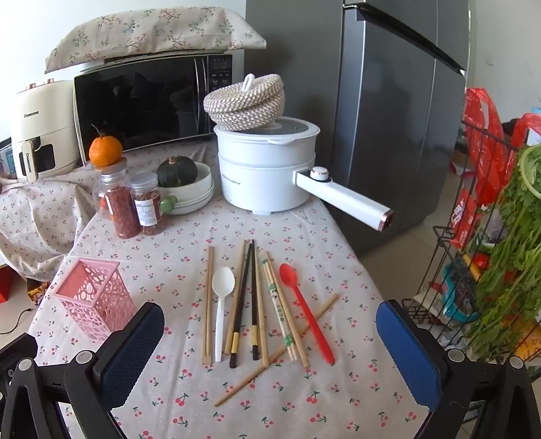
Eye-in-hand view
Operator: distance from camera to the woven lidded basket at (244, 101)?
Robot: Roughly 40.6 cm
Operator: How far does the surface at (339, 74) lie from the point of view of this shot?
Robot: Roughly 52.5 cm
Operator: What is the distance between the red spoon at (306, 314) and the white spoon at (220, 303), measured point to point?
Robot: Roughly 12.3 cm
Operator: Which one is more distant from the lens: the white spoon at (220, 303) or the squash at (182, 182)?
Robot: The squash
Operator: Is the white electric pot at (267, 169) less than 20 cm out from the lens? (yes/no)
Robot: No
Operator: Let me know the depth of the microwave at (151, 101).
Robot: Roughly 54.4 cm
